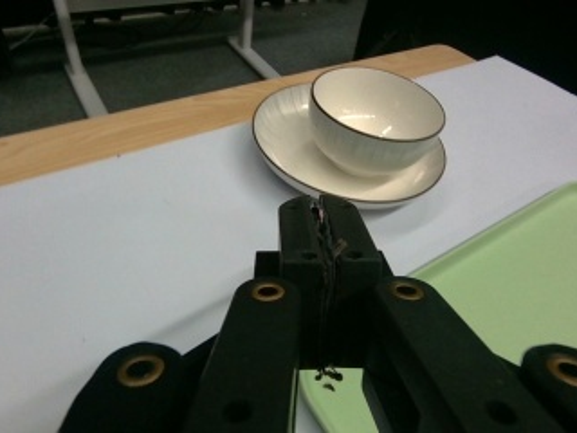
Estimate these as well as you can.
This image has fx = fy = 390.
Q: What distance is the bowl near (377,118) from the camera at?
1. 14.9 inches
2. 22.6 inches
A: 1. 14.9 inches
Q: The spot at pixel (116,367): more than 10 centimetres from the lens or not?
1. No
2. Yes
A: 1. No
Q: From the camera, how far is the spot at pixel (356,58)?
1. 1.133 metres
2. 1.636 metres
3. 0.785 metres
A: 2. 1.636 metres
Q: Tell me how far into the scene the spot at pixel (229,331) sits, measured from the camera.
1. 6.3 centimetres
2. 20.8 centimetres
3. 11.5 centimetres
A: 1. 6.3 centimetres
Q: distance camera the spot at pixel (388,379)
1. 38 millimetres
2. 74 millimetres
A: 2. 74 millimetres
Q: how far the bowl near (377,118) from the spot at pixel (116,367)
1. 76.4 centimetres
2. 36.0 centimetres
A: 2. 36.0 centimetres
